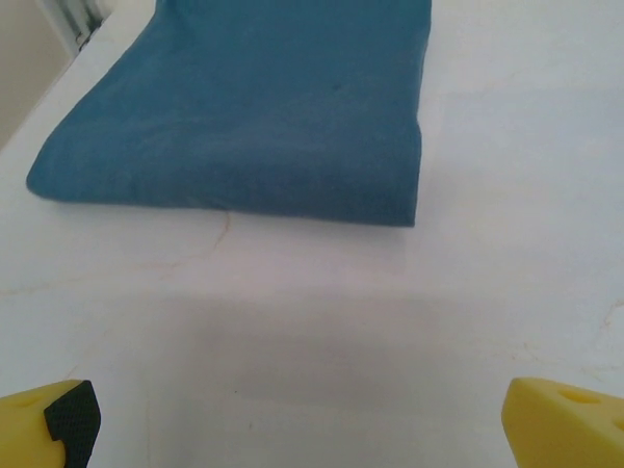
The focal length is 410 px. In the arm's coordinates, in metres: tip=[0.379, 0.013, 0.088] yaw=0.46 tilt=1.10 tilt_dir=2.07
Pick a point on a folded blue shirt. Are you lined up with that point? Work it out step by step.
Folded blue shirt: pixel (239, 104)
Going straight down, the gripper lands at: (317, 460)
Gap right in the picture ≈ -0.036 m
Gap up in the picture ≈ 0.185 m
Picture right, in the arm's axes = (cos(yaw), sin(yaw)) = (cos(0.46), sin(0.46)) = (0.896, 0.444)
Picture up, in the arm's axes = (-sin(yaw), cos(yaw)) = (-0.444, 0.896)
Move = gap right · picture right + gap up · picture up = -0.036 · (0.896, 0.444) + 0.185 · (-0.444, 0.896) = (-0.114, 0.150) m
Target = tip + move = (0.379, 0.013) + (-0.114, 0.150) = (0.265, 0.163) m
Distance to move = √((-0.114)² + 0.150²) = 0.188 m
Lined up (within 0.02 m)? 0.188 ≥ 0.02, so no
